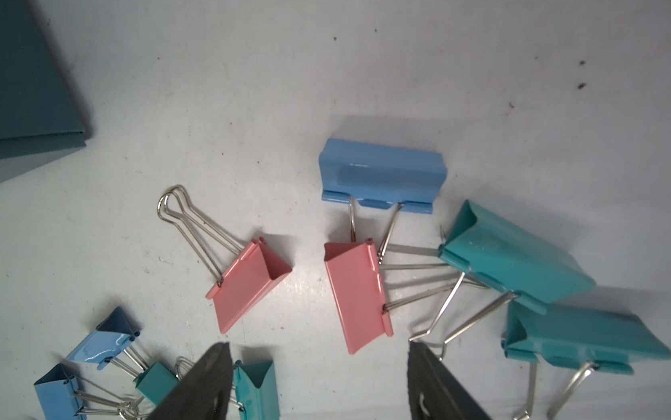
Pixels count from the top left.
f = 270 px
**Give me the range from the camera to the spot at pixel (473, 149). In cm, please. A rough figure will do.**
12

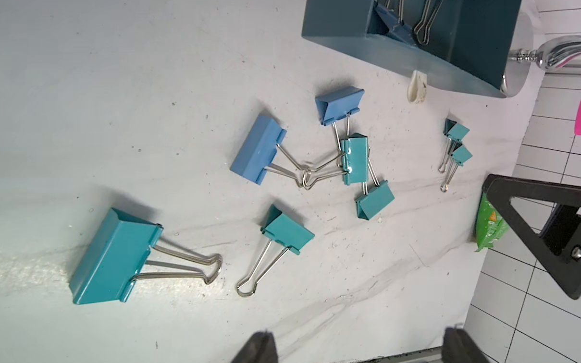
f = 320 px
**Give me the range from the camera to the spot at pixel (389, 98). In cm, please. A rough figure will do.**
38

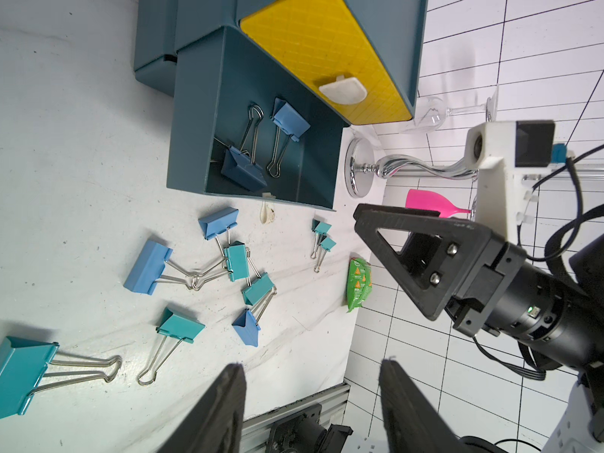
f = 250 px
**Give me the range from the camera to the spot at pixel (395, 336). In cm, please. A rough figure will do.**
81

